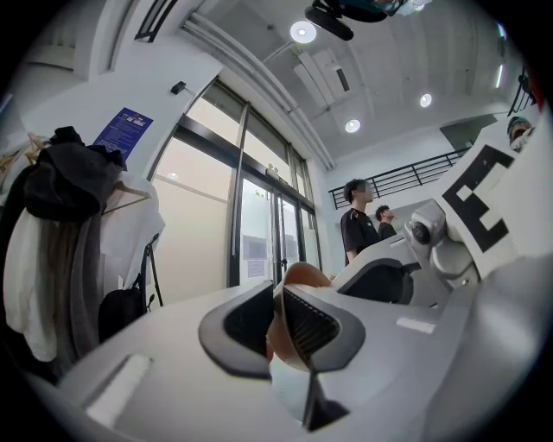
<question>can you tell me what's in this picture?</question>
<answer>a fisheye view past a gripper's dark-padded jaws into a bright white room, with clothes hanging on the left, tall glass doors, and two people in dark tops standing near a railing.</answer>
<question>How far back from the lens is the notices seen at [255, 251] in m? A rough figure will do.</question>
<answer>1.7</answer>
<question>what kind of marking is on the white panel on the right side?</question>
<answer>a black blocky square pattern, like a fiducial marker</answer>
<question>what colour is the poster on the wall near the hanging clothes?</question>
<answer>dark blue or purple</answer>
